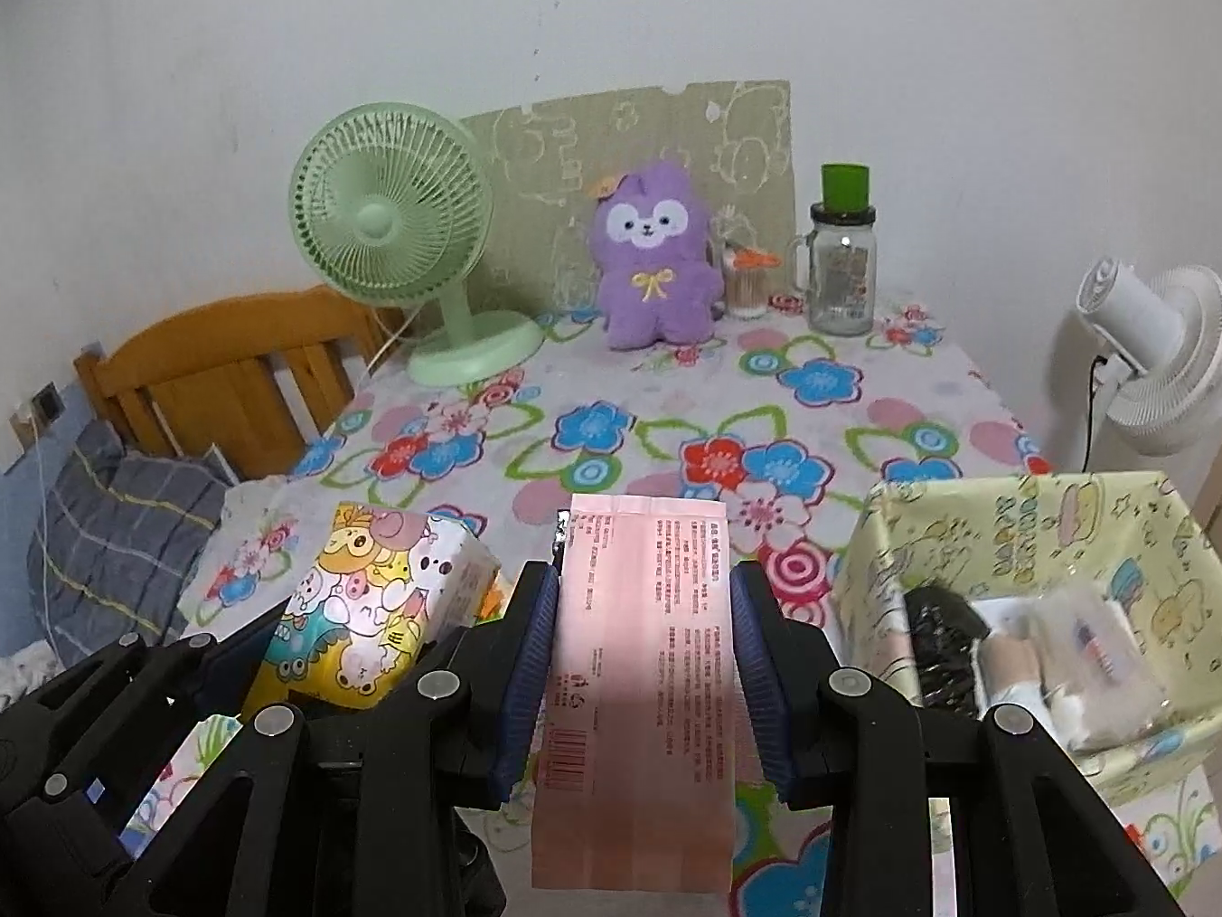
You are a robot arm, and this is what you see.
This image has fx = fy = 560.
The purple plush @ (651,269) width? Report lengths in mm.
135 mm
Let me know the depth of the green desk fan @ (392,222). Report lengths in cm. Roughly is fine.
46 cm
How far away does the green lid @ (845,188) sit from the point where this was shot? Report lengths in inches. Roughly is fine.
20 in
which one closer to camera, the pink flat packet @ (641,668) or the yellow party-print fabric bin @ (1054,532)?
The pink flat packet
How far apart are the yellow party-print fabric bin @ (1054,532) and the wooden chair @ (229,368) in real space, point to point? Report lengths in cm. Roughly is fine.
113 cm
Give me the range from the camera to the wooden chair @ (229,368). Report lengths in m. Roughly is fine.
0.80 m
